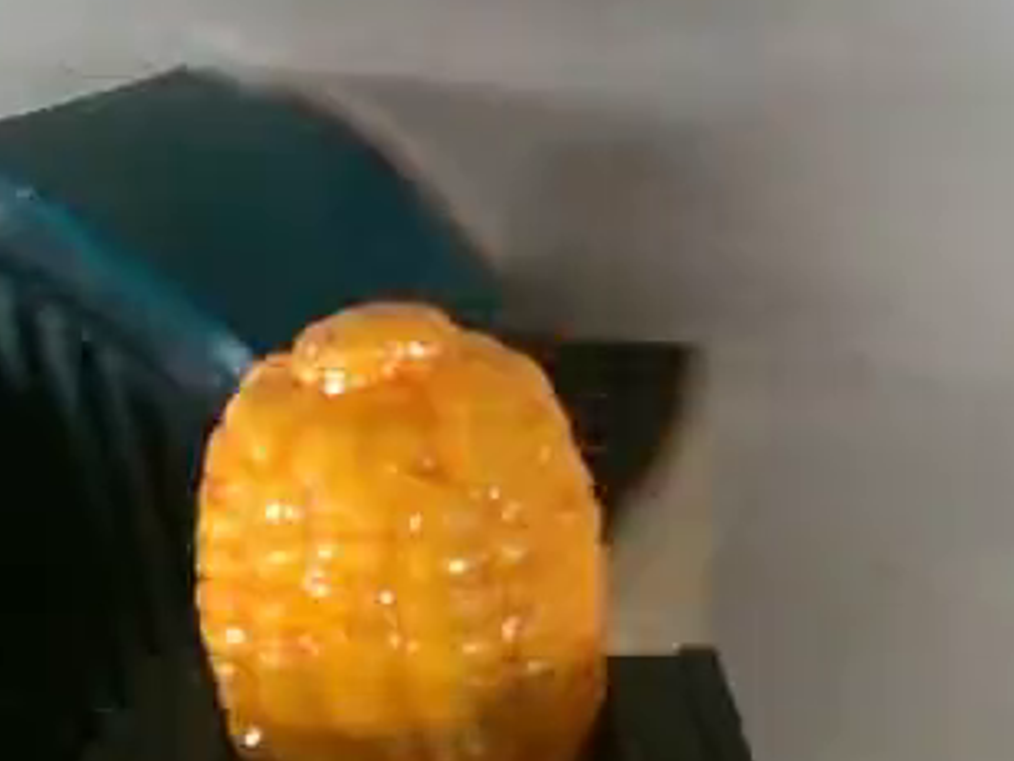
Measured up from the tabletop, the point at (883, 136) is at 0 mm.
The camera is 305 mm above the tabletop.
